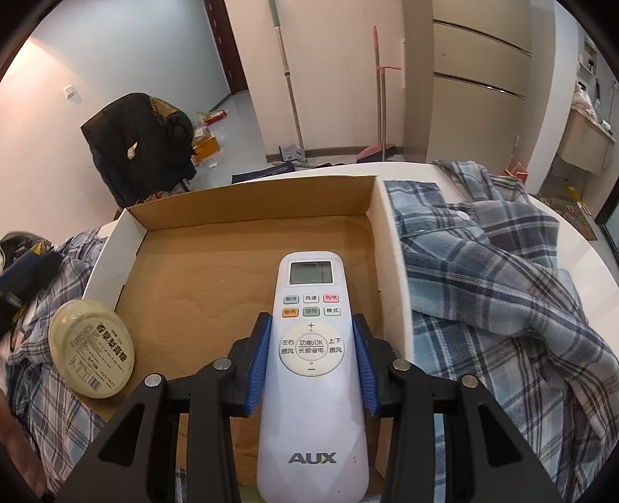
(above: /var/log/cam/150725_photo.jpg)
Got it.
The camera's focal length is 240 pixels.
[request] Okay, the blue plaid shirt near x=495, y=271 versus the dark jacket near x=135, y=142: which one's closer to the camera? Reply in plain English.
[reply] Pretty sure it's the blue plaid shirt.
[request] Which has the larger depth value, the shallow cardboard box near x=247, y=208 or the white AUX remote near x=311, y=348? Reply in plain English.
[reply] The shallow cardboard box.
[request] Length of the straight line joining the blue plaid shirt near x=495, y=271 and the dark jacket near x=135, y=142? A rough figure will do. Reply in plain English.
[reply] 1433 millimeters
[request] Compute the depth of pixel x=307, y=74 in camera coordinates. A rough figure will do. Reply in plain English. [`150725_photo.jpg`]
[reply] It's roughly 1043 millimeters from the lens.
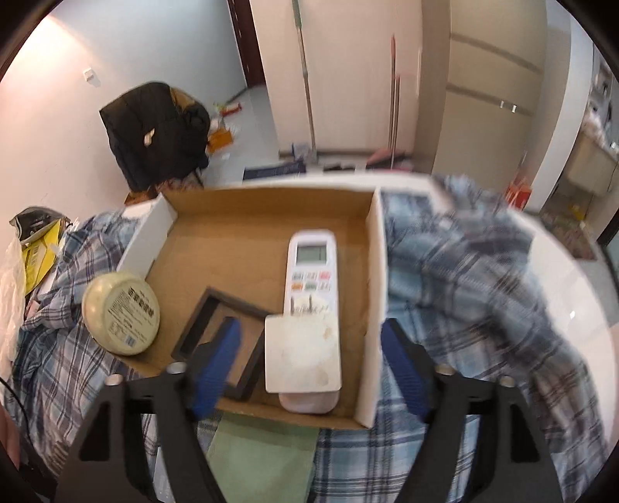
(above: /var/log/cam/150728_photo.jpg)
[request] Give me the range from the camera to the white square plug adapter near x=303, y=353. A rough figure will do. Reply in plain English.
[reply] Its depth is about 131 millimeters.
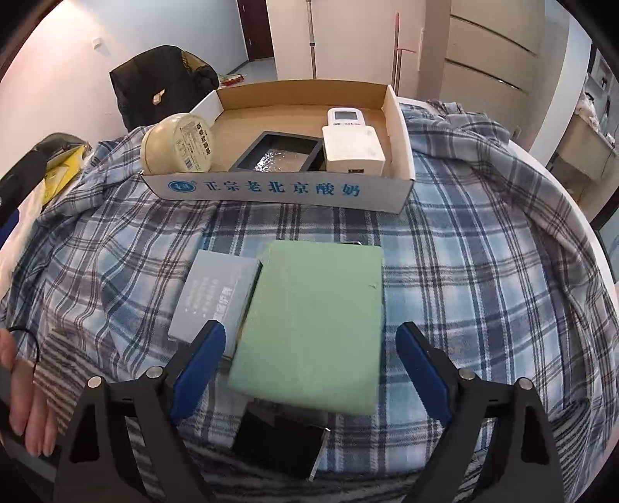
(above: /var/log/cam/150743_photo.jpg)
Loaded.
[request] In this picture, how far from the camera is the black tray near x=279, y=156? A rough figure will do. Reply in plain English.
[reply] 218 millimeters or so.
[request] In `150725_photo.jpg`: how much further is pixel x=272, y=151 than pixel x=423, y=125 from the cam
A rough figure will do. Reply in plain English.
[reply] It's 601 millimeters farther away.
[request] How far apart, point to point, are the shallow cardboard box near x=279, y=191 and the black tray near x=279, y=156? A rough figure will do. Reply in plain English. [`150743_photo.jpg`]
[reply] Around 65 millimeters, point to point.
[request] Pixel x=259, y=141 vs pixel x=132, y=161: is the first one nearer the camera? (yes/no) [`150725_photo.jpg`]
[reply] no
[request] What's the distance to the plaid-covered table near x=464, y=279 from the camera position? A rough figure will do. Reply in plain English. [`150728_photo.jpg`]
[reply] That's 148 millimeters.
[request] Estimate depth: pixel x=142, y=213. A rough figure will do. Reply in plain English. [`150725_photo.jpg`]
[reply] Close to 190 millimeters.
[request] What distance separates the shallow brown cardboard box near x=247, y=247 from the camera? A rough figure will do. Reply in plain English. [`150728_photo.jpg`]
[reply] Roughly 224 millimeters.
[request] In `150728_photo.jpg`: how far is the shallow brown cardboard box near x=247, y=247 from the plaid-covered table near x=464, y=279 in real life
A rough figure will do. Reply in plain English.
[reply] I get 192 millimeters.
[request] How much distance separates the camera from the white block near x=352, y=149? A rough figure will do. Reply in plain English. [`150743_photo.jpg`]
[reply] I'd estimate 165 millimeters.
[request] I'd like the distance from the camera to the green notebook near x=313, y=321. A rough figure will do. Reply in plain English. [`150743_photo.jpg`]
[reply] It's about 116 millimeters away.
